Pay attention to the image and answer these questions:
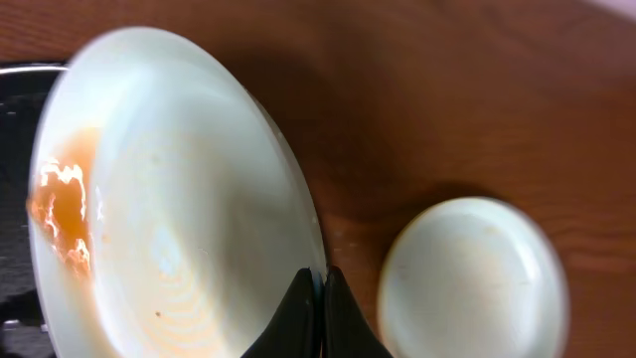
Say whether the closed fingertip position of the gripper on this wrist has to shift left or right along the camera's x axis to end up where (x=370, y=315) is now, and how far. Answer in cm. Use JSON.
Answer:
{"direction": "right", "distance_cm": 4.8}

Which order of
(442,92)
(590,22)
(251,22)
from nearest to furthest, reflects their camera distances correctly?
(251,22), (442,92), (590,22)

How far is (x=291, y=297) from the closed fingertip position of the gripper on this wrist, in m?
0.023

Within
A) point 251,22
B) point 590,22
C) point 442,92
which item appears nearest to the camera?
point 251,22

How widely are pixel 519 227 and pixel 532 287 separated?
0.064m

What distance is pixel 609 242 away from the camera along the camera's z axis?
1.204 ft

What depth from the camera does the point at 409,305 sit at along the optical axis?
284 millimetres

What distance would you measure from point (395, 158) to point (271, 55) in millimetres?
148

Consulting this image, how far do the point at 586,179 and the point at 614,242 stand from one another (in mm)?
79

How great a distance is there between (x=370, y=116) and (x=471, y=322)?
0.215 meters

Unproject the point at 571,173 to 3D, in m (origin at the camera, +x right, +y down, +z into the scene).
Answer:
(0.294, -0.005, 0.365)

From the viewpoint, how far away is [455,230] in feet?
1.002

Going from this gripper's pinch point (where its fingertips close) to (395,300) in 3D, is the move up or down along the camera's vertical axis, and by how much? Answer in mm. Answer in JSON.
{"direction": "down", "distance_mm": 73}

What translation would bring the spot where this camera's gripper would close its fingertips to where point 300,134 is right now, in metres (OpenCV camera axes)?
(-0.013, -0.072, 0.190)

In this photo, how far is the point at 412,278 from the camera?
0.945ft

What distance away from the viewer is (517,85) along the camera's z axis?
1.180 ft

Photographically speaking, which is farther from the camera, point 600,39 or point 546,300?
point 600,39

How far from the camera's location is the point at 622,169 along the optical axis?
15.25 inches

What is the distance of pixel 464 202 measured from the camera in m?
0.291

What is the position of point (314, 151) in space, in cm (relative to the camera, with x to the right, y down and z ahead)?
(0.0, -2.3, 28.6)

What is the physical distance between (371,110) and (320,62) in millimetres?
66

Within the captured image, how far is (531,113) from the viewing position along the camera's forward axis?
360 millimetres

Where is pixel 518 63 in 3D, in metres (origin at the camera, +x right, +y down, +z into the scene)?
(0.232, -0.130, 0.364)

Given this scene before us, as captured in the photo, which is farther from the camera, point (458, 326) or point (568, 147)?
point (568, 147)

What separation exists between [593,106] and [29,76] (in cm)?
56.4

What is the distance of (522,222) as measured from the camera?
1.013 ft

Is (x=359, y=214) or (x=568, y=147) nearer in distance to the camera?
(x=359, y=214)
